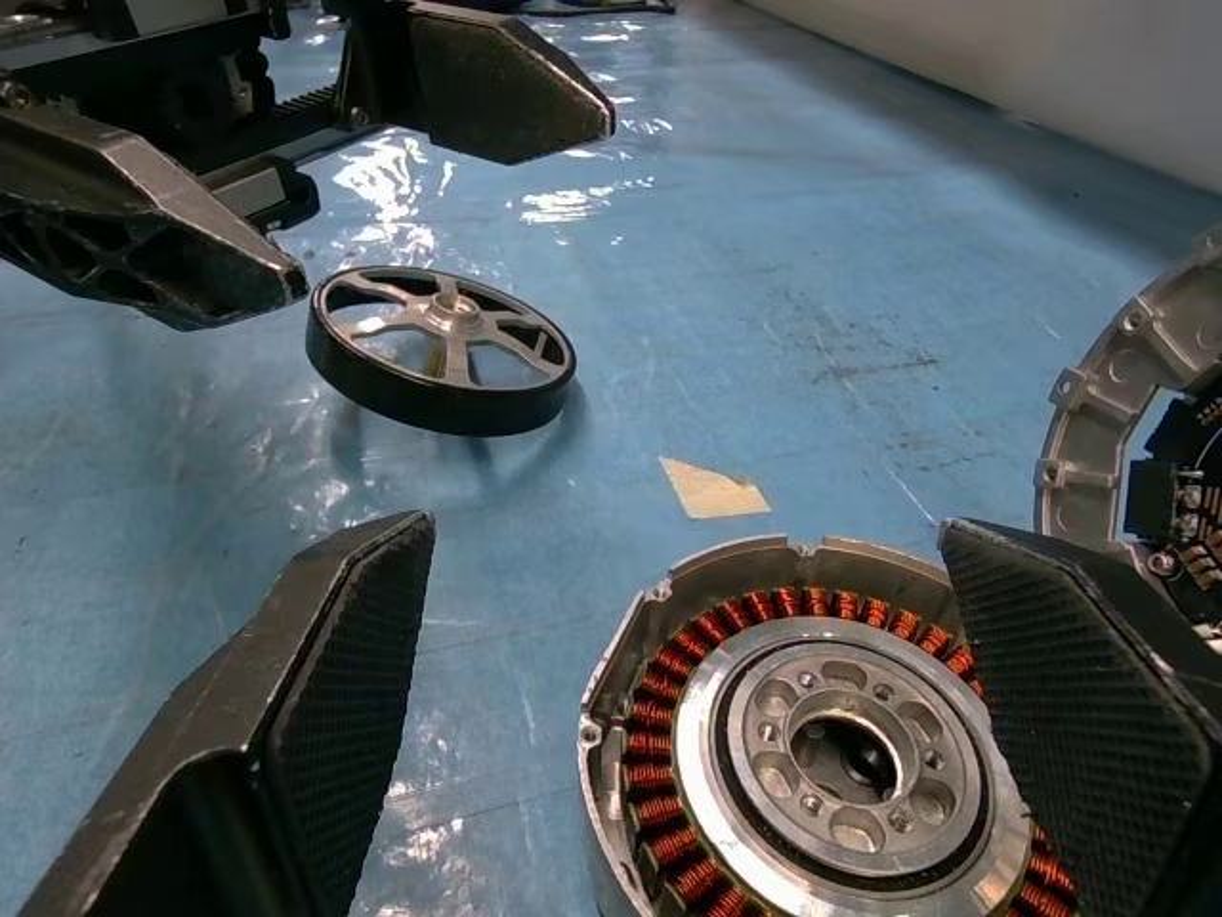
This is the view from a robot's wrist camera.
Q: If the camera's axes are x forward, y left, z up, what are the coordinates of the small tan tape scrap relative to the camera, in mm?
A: (226, -32, -8)
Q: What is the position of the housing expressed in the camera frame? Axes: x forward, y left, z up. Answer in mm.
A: (141, -41, -54)
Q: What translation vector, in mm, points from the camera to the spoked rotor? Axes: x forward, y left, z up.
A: (227, 48, 34)
